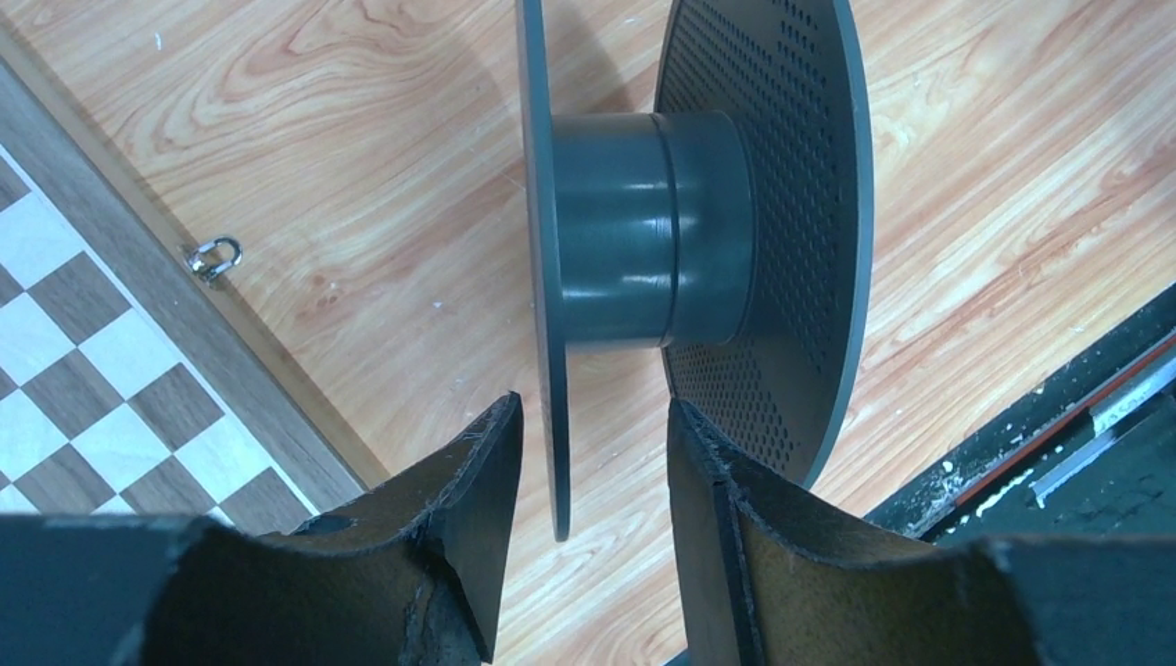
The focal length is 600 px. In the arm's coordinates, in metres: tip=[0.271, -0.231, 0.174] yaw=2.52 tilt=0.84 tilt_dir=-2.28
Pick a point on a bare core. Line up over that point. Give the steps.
Bare core: pixel (652, 229)
Where the gripper would land: (565, 353)
Error right in the picture ≈ 0.022 m
Error up in the picture ≈ 0.049 m
Picture right, in the arm's axes = (cos(yaw), sin(yaw)) = (cos(2.52), sin(2.52)) = (-0.813, 0.582)
Picture up, in the arm's axes = (-sin(yaw), cos(yaw)) = (-0.582, -0.813)
Move = error right × picture right + error up × picture up = 0.022 × (-0.813, 0.582) + 0.049 × (-0.582, -0.813) = (-0.046, -0.027) m
New position = tip + move = (0.271, -0.231) + (-0.046, -0.027) = (0.225, -0.258) m
Distance to move = √((-0.046)² + (-0.027)²) = 0.053 m
Lined up before the move (within 0.02 m)? 0.053 ≥ 0.02, so no
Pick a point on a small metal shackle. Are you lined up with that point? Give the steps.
Small metal shackle: pixel (211, 255)
Where the gripper would land: (565, 353)
Error right in the picture ≈ -0.171 m
Error up in the picture ≈ 0.047 m
Picture right, in the arm's axes = (cos(yaw), sin(yaw)) = (cos(2.52), sin(2.52)) = (-0.813, 0.582)
Picture up, in the arm's axes = (-sin(yaw), cos(yaw)) = (-0.582, -0.813)
Move = error right × picture right + error up × picture up = -0.171 × (-0.813, 0.582) + 0.047 × (-0.582, -0.813) = (0.112, -0.138) m
New position = tip + move = (0.271, -0.231) + (0.112, -0.138) = (0.383, -0.369) m
Distance to move = √(0.112² + (-0.138)²) = 0.178 m
Lined up (within 0.02 m)? 0.178 ≥ 0.02, so no
